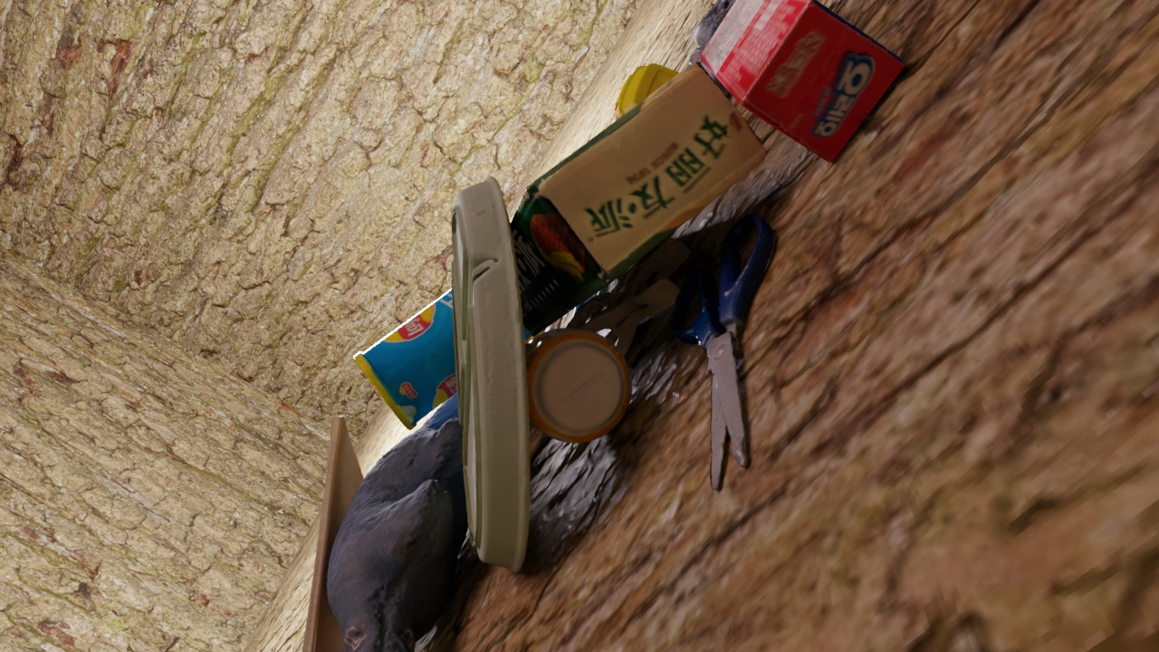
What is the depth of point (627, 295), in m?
0.504
